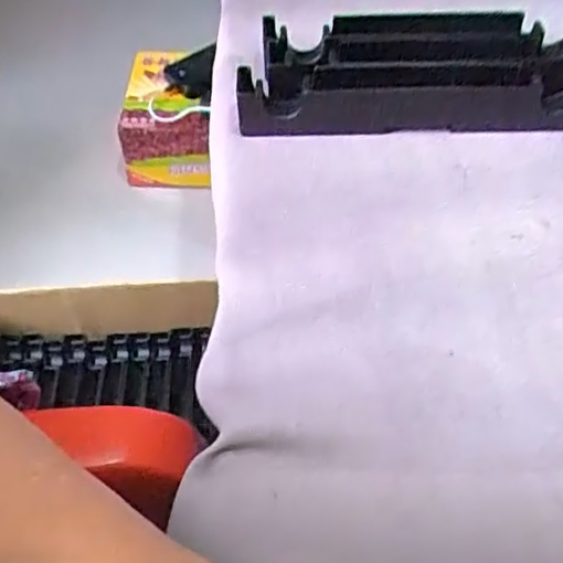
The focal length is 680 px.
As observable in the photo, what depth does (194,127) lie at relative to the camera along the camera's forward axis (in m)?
1.045

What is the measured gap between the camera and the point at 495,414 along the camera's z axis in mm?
271

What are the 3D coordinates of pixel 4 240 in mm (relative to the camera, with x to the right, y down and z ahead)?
(-591, -88, 1469)

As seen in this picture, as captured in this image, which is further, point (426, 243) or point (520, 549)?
point (426, 243)

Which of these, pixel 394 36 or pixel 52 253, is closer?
pixel 394 36

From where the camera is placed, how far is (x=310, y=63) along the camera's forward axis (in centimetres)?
39.8

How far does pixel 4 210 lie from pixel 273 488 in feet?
4.432

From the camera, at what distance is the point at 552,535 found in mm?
235

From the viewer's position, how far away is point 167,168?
1.105m

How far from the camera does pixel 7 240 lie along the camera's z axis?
1.472 meters

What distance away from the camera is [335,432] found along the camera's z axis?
25.8 centimetres

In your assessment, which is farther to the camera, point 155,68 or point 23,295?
point 155,68

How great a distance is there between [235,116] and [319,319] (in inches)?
5.45

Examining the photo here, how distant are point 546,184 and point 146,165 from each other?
0.849 m

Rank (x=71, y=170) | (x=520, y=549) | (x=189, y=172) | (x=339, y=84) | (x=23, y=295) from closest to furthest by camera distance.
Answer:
(x=520, y=549) < (x=339, y=84) < (x=23, y=295) < (x=189, y=172) < (x=71, y=170)

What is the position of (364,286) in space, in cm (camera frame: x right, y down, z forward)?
(3.8, 0.2, 31.1)

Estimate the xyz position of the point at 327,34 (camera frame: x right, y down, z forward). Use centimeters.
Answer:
(2.7, -14.6, 40.8)

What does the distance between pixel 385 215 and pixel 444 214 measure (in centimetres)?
2.9

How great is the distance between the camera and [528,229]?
0.337 meters

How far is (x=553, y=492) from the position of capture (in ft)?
0.809

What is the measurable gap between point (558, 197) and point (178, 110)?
796 millimetres

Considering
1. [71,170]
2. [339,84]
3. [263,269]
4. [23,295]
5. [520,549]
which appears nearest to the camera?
[520,549]

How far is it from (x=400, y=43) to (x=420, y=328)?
0.592 feet
